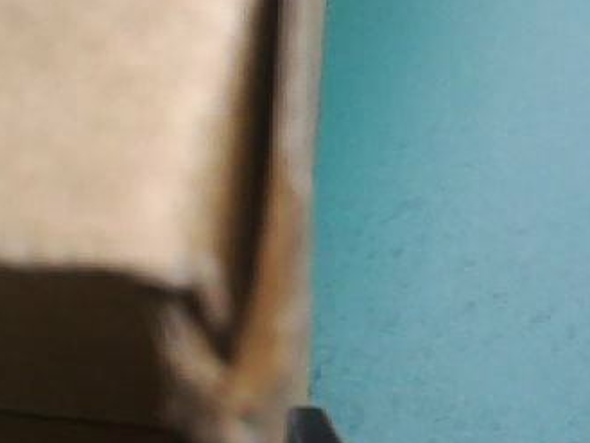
How far away from the viewer does pixel (321, 176) sit? Around 32.6 cm
How much extra distance from the camera does pixel (488, 330) have compared with pixel (325, 434)? Around 18.2 cm
quick check: pixel (336, 379) or pixel (347, 133) closer to cam? Pixel (336, 379)
does the camera sit more than 67 cm from pixel (386, 26)
Reply YES or NO. NO
How far back from the lens is pixel (325, 88)? Around 35.3 cm
Tell me the distance between pixel (386, 26) and pixel (325, 434). Around 29.2 cm
